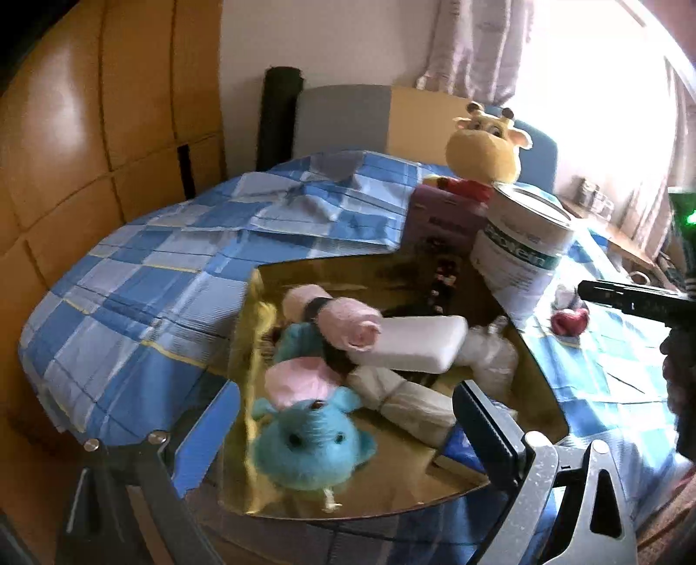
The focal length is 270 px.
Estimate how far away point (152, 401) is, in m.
0.21
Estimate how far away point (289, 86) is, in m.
0.85
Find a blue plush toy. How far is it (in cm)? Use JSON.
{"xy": [310, 448], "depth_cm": 15.2}
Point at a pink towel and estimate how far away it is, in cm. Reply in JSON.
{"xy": [349, 324], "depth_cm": 21.7}
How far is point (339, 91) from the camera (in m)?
0.80
